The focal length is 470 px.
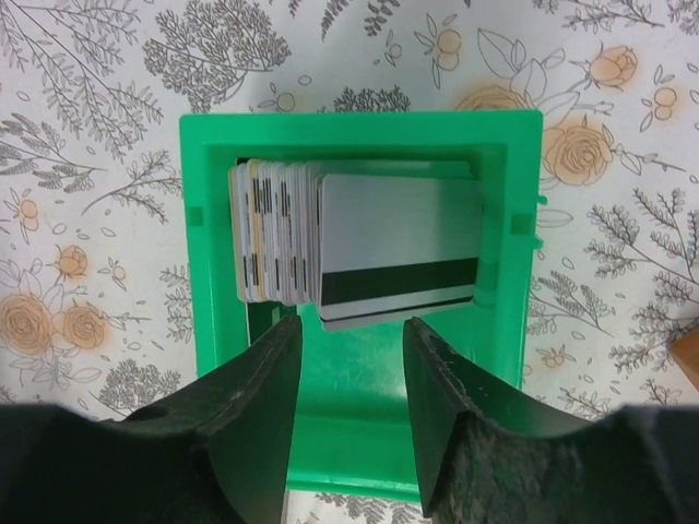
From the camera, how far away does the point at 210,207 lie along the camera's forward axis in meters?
0.169

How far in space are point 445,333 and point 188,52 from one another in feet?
0.627

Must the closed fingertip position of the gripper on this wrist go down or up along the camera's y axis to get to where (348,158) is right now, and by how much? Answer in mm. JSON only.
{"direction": "up", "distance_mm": 59}

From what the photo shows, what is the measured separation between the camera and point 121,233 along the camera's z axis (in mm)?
263

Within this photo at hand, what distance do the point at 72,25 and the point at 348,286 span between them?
0.668 ft

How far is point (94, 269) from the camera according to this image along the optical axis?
27.0cm

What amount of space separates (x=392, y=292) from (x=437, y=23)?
12.4 centimetres

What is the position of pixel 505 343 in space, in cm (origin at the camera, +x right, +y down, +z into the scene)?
(5.3, 2.8, 16.0)

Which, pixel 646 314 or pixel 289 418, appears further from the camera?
pixel 646 314

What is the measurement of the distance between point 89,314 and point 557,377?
10.36 inches

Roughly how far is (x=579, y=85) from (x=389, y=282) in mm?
124

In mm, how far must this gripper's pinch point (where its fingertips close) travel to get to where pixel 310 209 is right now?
49

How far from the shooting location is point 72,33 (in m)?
0.245

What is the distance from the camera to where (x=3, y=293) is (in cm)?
28.5

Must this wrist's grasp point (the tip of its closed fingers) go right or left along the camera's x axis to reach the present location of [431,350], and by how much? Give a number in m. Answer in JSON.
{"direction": "right", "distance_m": 0.019}

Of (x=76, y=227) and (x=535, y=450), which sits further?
(x=76, y=227)

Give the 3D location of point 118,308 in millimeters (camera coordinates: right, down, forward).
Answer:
(-133, 27, 273)

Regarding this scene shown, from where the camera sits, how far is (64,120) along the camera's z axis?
25.5cm

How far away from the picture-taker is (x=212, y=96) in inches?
9.40

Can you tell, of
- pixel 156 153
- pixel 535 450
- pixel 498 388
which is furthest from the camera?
pixel 156 153

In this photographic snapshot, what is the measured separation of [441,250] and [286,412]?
11.3 cm

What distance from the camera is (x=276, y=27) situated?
22.7 cm

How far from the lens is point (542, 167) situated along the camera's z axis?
21.9 centimetres

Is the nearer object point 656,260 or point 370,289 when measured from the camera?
point 370,289

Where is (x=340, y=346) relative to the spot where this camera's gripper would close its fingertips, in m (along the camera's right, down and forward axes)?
(-0.006, 0.025, 0.103)

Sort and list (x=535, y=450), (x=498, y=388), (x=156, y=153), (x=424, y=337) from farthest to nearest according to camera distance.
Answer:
(x=156, y=153)
(x=424, y=337)
(x=498, y=388)
(x=535, y=450)

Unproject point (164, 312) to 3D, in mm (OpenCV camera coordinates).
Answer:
(-105, 29, 268)
